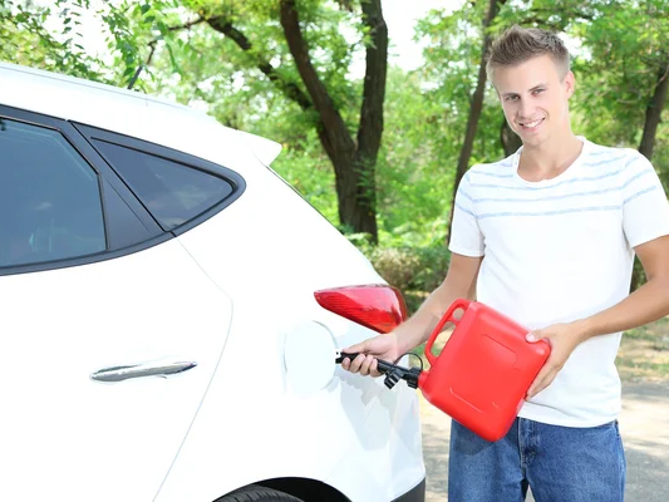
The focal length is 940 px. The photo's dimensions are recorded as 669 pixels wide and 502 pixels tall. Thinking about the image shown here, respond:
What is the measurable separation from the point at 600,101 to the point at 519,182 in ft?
41.5

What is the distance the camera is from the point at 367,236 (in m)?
14.2

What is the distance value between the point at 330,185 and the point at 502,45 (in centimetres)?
2356

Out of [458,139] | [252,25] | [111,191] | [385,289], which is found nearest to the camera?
[111,191]

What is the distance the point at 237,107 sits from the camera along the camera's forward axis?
17789 millimetres

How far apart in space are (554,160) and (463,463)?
783mm

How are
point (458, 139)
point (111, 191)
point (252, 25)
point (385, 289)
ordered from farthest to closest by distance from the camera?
1. point (458, 139)
2. point (252, 25)
3. point (385, 289)
4. point (111, 191)

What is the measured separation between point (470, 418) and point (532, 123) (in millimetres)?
699

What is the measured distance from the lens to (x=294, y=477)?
2.14 meters

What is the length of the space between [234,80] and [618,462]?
1488 cm

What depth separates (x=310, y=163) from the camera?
24310 mm

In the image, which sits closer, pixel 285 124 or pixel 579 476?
pixel 579 476

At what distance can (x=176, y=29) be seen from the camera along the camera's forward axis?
14.6 m

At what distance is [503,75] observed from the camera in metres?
2.24

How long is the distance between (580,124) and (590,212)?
1730 cm

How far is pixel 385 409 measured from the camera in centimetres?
239

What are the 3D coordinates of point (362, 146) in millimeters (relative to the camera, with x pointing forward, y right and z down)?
(14643, 430, -1631)

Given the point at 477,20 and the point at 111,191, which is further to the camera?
the point at 477,20

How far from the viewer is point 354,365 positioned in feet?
7.15

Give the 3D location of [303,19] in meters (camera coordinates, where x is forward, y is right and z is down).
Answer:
(13.64, -0.46, -3.36)

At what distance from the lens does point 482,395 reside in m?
2.10

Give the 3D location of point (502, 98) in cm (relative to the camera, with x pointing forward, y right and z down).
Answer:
(227, 41, -37)
